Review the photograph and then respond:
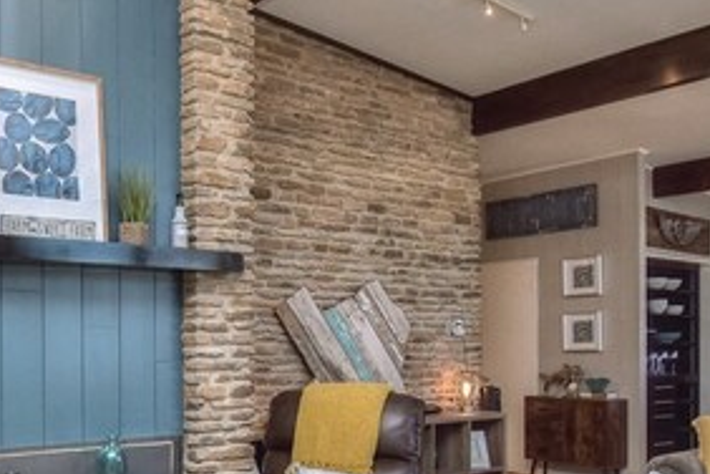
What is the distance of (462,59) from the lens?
19.7ft

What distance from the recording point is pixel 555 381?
7284 mm

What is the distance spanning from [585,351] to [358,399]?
4206mm

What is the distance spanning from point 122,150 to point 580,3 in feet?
9.63

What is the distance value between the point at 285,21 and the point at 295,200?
116 centimetres

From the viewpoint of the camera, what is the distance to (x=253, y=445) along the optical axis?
3.91 m

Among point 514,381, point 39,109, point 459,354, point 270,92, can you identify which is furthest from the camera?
point 514,381

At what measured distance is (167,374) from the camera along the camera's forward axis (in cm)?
362

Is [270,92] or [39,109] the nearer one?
[39,109]

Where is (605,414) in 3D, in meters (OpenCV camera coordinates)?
(2.02, 1.49, 6.78)

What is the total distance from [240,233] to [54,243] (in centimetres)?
105

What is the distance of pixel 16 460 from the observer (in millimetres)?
2962

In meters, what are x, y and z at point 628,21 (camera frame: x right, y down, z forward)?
(1.60, -1.26, 5.39)

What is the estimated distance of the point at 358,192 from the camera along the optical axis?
5845 mm

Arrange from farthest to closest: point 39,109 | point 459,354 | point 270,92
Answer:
point 459,354, point 270,92, point 39,109

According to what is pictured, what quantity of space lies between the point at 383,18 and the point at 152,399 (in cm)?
297

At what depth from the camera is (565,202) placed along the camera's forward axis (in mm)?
7616

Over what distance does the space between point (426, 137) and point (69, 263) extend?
3788 mm

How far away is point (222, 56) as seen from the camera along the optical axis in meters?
3.95

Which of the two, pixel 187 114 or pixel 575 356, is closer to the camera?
pixel 187 114

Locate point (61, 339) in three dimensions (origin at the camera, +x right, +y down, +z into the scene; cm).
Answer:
(-128, 44, 324)

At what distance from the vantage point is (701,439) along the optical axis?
4.42m

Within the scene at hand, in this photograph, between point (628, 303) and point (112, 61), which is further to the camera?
point (628, 303)
